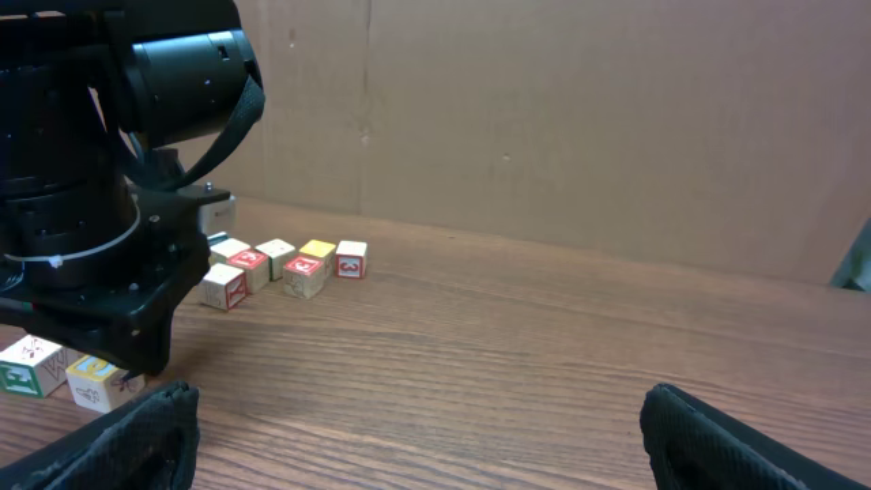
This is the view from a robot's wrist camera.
Turn the image a quarter turn anticlockwise: which of the red-faced cube located at column 351, row 249 or the white cube located at column 34, row 360 is then nearer the left-hand edge?

the red-faced cube

If image x increased to the left instead, would the x of the red-faced cube located at column 351, row 249 minus the x of the white cube located at column 34, row 360 be positive or negative?

negative

If the red-faced cube located at column 351, row 249 and the white cube located at column 34, row 360 swapped places, which way would the white cube located at column 34, row 360 have to move across the image, left or right?

right

Scanning the photo bottom row first and moving up, which gets encountered earlier, the red-faced cube located at column 351, row 249 or the white cube located at column 34, row 360?

the white cube

If the camera were focused on the white cube located at column 34, row 360, would switching to the red-faced cube located at column 351, row 249 mean focusing nearer?

no

